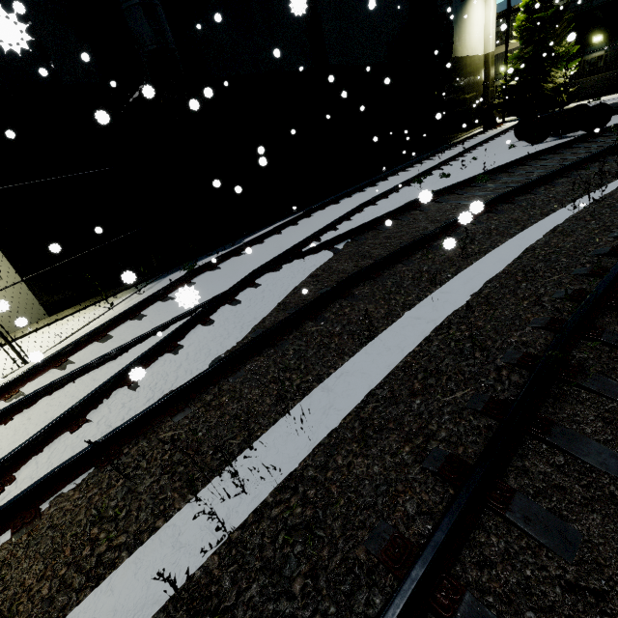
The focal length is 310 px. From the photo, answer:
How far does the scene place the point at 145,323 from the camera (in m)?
5.91

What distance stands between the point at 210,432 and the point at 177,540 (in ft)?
3.17

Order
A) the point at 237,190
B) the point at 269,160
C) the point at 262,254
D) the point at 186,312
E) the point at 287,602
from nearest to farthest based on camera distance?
the point at 287,602 → the point at 237,190 → the point at 186,312 → the point at 262,254 → the point at 269,160

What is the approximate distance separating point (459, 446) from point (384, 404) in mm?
792

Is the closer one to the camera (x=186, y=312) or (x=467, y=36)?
(x=186, y=312)

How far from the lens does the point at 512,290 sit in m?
4.20

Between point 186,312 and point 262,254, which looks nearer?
point 186,312

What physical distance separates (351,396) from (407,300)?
2.02 meters

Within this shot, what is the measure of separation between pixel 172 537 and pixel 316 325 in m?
2.84

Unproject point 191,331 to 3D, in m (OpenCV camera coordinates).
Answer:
(-1.90, 0.37, 5.02)

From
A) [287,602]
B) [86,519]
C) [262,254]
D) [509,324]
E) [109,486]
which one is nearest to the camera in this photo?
[287,602]

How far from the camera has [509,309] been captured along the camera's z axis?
3.81 meters

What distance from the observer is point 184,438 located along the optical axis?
3.23m

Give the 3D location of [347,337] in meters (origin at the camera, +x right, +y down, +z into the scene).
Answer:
(0.52, 0.39, 4.20)

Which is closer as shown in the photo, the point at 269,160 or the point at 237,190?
the point at 237,190

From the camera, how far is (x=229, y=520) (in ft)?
8.18

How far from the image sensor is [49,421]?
390 cm

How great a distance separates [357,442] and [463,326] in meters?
2.05

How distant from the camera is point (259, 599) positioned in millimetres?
1926

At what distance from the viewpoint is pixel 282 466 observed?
9.16ft

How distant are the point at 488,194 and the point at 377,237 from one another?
3506mm

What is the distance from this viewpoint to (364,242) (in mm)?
7254

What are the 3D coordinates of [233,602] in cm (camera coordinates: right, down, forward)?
(-48, 186, 196)
